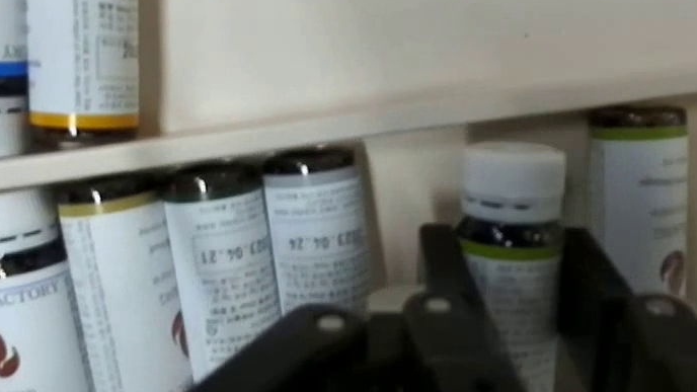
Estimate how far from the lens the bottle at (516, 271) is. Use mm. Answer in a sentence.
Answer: From the lens, the bottle at (516, 271) is about 156 mm away.
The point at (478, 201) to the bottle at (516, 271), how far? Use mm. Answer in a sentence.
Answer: Taking depth into account, the point at (478, 201) and the bottle at (516, 271) are 17 mm apart.
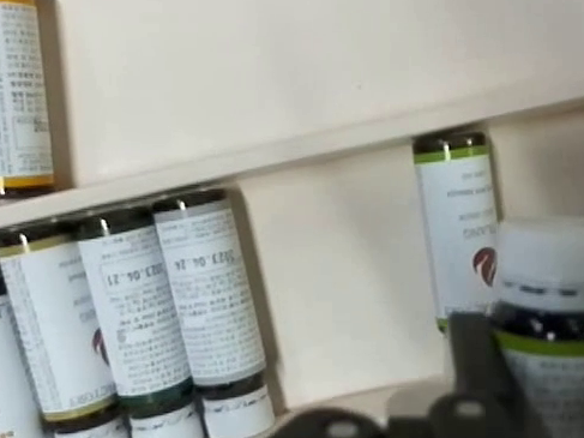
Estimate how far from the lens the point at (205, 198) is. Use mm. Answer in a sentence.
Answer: From the lens, the point at (205, 198) is about 278 mm away.
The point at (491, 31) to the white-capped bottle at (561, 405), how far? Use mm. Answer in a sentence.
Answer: Taking depth into account, the point at (491, 31) and the white-capped bottle at (561, 405) are 164 mm apart.
